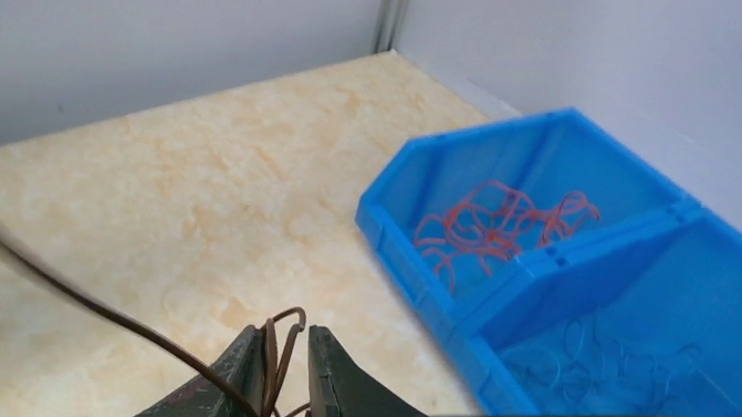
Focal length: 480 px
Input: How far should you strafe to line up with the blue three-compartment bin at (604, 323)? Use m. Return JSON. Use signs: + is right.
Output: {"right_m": 0.290}
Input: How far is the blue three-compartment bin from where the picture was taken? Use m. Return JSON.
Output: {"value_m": 0.445}
